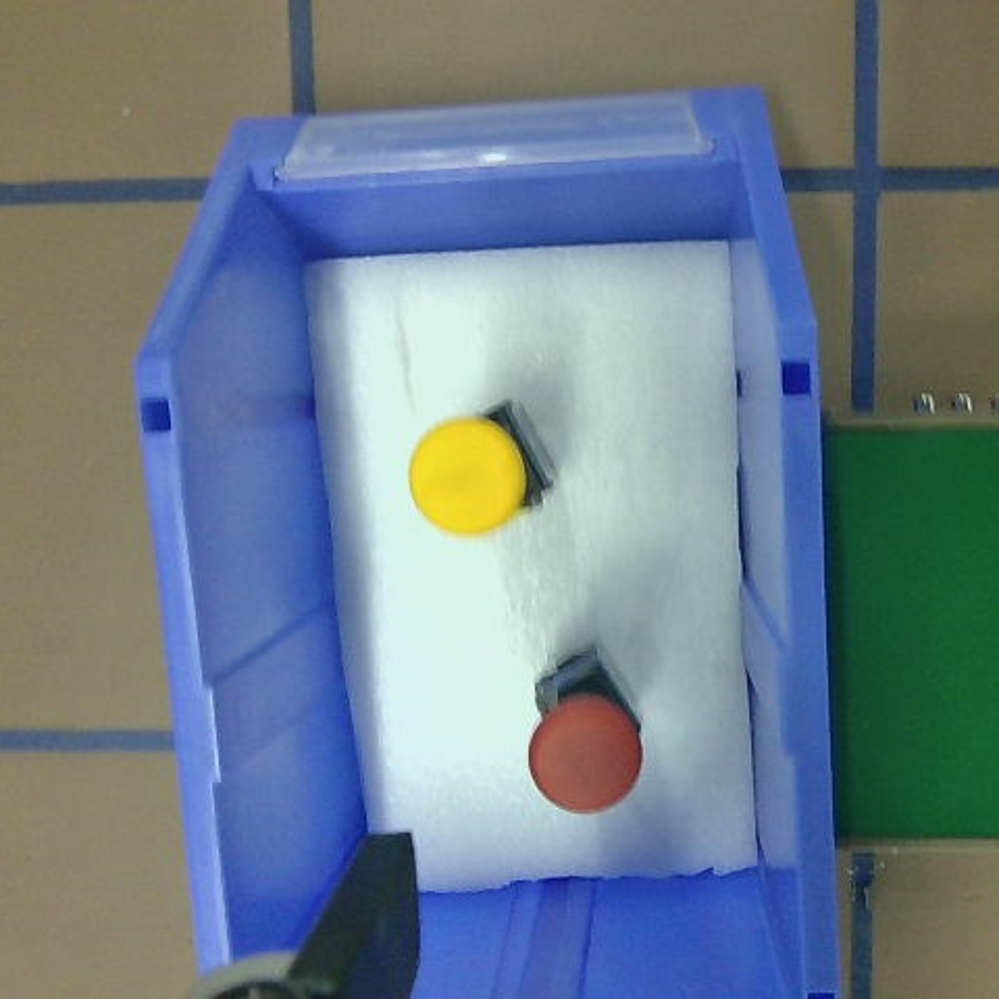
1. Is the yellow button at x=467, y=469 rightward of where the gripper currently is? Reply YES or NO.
NO
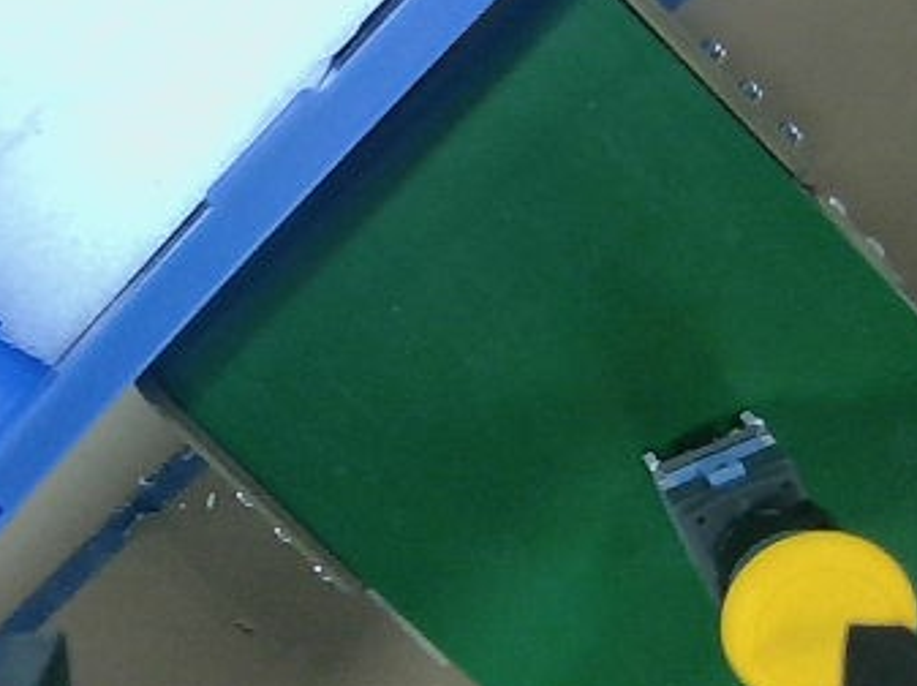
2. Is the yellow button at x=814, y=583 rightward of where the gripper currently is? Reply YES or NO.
YES
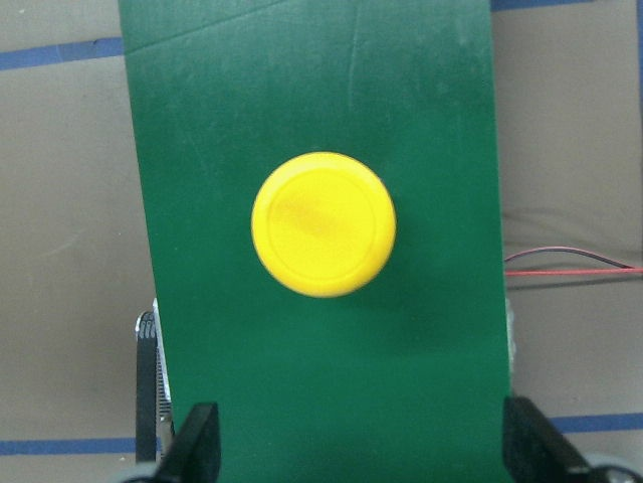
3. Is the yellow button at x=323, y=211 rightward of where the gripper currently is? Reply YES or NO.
NO
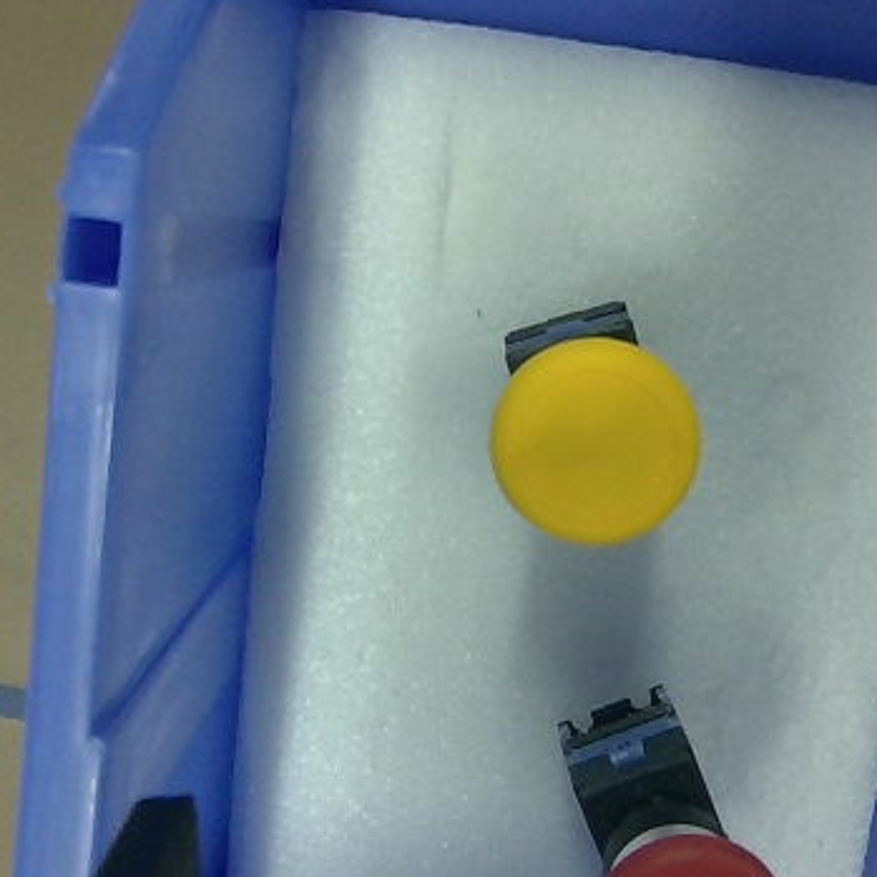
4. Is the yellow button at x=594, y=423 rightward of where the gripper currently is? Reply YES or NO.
YES
